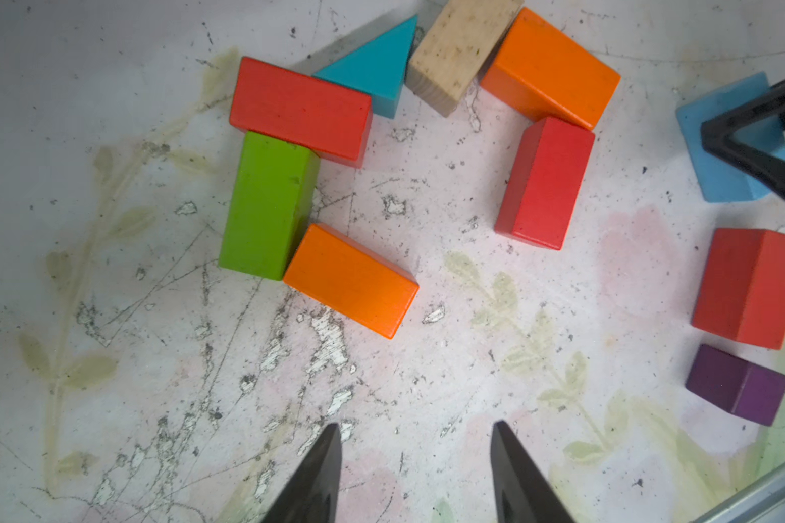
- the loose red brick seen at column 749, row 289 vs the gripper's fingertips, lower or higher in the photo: higher
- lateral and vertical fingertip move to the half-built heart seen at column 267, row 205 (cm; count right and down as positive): -6.9, -3.5
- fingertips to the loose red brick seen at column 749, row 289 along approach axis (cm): 9.4
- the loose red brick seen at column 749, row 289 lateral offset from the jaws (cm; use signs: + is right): 18.2
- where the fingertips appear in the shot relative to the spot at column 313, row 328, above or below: below
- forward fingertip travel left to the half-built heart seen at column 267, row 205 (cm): 8.7
